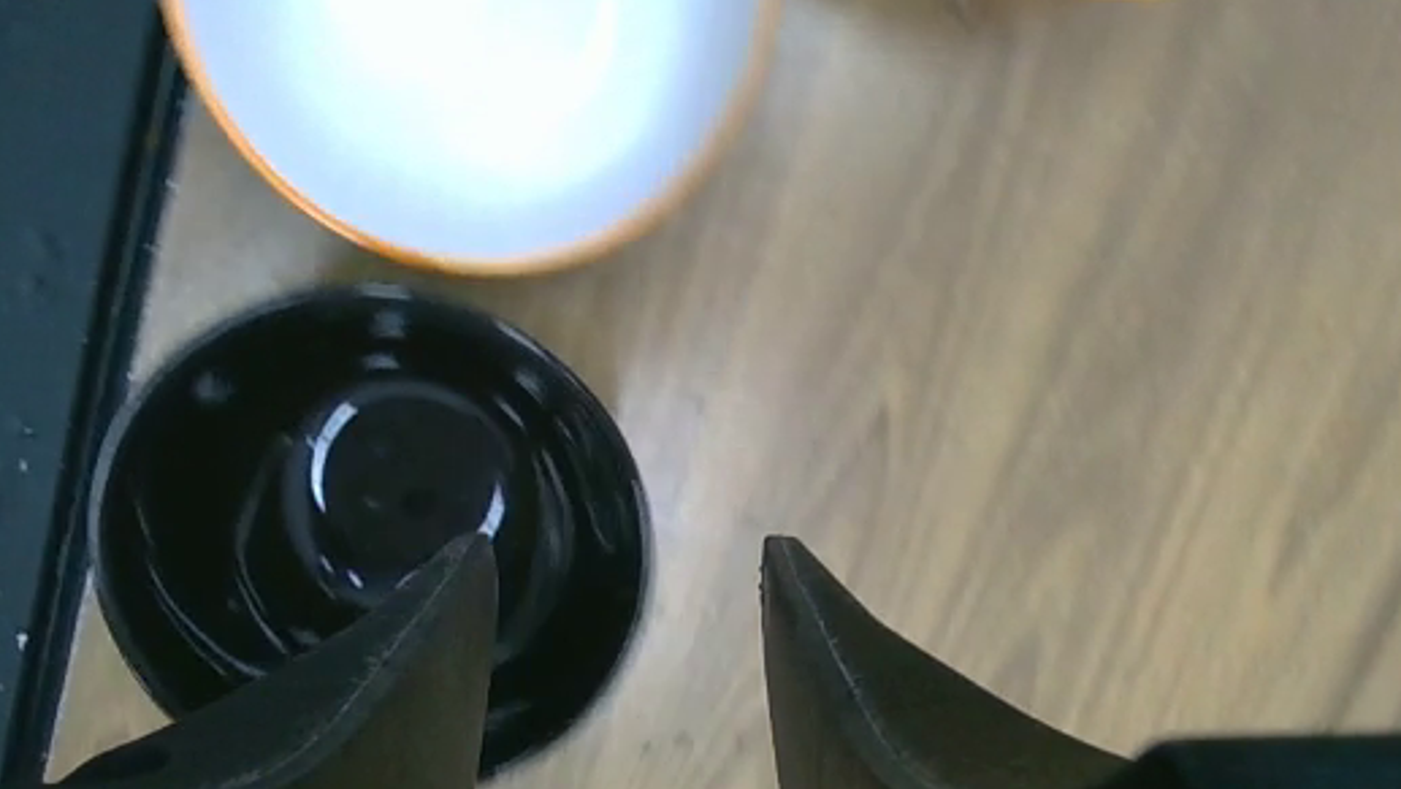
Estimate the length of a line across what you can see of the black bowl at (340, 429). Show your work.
Physical size ≈ 11.0 cm
Edges: (100, 466), (645, 570)
Size in the image = √((645 - 100)² + (570 - 466)²) = 555 px
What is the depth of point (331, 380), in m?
0.240
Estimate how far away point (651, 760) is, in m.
0.303
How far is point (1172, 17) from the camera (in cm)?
26.0
